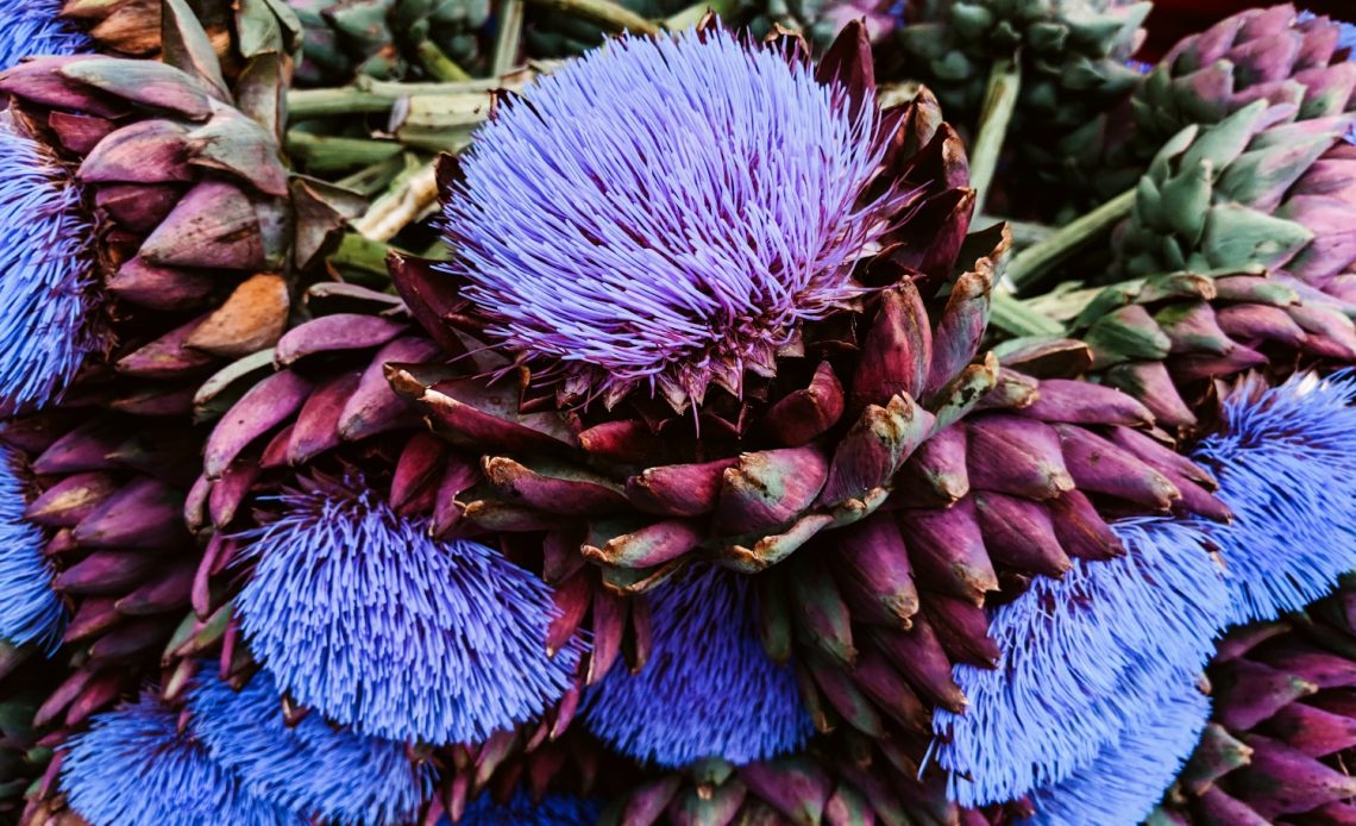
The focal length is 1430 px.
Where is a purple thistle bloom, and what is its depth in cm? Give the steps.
Position in the image: (665, 211)
Edges: (449, 268), (880, 149)
Size in pixels = √((880 - 449)² + (268 - 149)²) = 447 px
Physical size ≈ 8.6 cm
Depth = focal length × physical size / size in pixels = 1430 × 8.6 / 447 = 27.5 cm
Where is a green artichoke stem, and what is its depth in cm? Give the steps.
Position in the image: (993, 126)
Edges: (975, 211), (1009, 60)
Size in pixels = √((1009 - 975)² + (211 - 60)²) = 155 px
Physical size ≈ 4.1 cm
Depth = focal length × physical size / size in pixels = 1430 × 4.1 / 155 = 37.8 cm
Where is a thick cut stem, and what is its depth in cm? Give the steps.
Position in the image: (388, 94)
Edges: (288, 107), (532, 75)
Size in pixels = √((532 - 288)² + (107 - 75)²) = 246 px
Physical size ≈ 6.4 cm
Depth = focal length × physical size / size in pixels = 1430 × 6.4 / 246 = 37.2 cm
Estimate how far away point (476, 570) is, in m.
0.29
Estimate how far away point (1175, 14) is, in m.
0.52
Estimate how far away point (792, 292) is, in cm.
27.2
